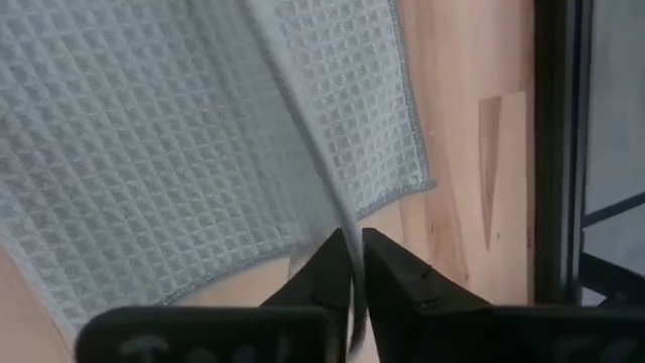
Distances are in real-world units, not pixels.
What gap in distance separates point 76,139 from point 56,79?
0.024m

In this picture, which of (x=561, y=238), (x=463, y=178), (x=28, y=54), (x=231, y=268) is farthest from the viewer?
(x=561, y=238)

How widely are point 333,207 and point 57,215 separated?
0.125 meters

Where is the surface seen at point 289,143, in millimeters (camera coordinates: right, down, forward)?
(-17, -20, 165)

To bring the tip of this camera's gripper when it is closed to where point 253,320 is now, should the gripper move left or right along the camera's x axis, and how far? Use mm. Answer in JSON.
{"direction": "left", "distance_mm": 18}

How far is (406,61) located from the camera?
180 millimetres

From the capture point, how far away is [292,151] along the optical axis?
16.6cm

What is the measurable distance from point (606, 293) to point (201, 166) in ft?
1.056

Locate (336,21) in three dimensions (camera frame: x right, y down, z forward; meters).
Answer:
(0.006, -0.080, 0.162)

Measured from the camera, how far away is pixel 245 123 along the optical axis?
0.156 metres

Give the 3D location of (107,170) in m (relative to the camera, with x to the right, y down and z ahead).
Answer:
(-0.093, -0.005, 0.140)

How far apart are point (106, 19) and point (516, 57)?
0.738ft

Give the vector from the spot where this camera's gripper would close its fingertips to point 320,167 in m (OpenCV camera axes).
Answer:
(-0.012, -0.027, 0.065)

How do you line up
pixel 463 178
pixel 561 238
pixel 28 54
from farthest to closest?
pixel 561 238 > pixel 463 178 > pixel 28 54

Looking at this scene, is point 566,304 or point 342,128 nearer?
point 342,128

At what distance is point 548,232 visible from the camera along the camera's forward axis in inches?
9.49

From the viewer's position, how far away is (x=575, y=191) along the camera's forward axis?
231 mm

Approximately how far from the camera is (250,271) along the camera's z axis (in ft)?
0.564

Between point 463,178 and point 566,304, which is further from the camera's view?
point 566,304

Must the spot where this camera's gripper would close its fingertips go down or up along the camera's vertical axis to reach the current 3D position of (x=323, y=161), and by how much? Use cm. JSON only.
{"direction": "up", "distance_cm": 3.0}

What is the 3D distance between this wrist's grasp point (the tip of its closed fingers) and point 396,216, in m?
0.095

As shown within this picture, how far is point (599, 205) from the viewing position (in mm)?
269

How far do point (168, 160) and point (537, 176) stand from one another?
9.45 inches

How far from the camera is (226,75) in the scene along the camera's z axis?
0.149 metres

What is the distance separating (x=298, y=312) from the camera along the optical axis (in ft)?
0.116

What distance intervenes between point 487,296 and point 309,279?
0.733 feet

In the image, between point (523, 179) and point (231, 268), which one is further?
point (523, 179)
